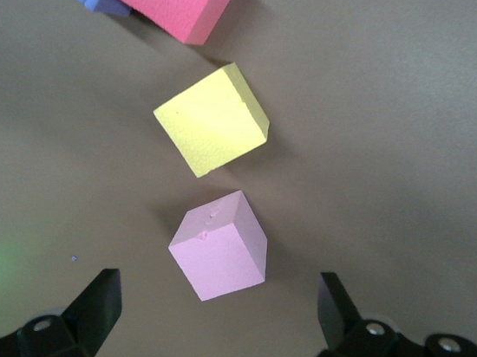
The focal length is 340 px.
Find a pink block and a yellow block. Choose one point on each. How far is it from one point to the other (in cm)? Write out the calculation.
Pink block: at (219, 246), depth ≈ 26.7 cm
Yellow block: at (211, 120), depth ≈ 23.3 cm
Gap in the image plane ≈ 9.6 cm
Depth gap = 26.7 - 23.3 = 3.4 cm
Straight-line distance = √(gap in the image plane² + depth gap²) = √(9.6² + 3.4²) = 10.2 cm
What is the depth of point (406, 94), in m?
0.27
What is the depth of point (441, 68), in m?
0.26
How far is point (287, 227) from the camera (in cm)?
32.4
